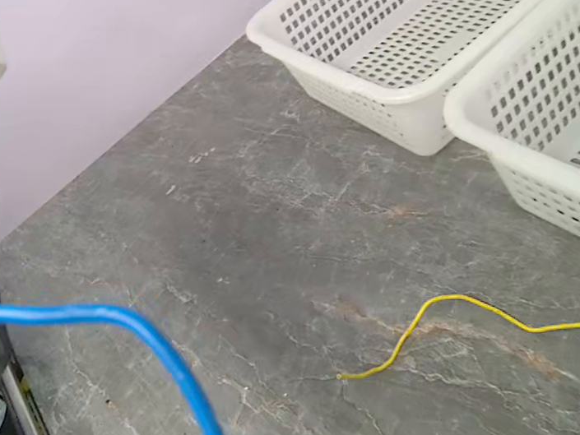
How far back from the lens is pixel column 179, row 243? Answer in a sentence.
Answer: Pixel column 179, row 243 appears at a camera distance of 57.3 cm.
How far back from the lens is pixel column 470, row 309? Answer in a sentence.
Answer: Pixel column 470, row 309 appears at a camera distance of 42.1 cm.
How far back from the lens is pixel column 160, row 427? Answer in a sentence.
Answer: Pixel column 160, row 427 appears at a camera distance of 44.5 cm.
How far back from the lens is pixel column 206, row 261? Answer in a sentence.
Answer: Pixel column 206, row 261 appears at a camera distance of 54.4 cm.
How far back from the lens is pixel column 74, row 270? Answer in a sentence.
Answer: Pixel column 74, row 270 appears at a camera distance of 60.6 cm.
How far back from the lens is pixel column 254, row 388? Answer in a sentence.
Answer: Pixel column 254, row 388 appears at a camera distance of 43.8 cm.
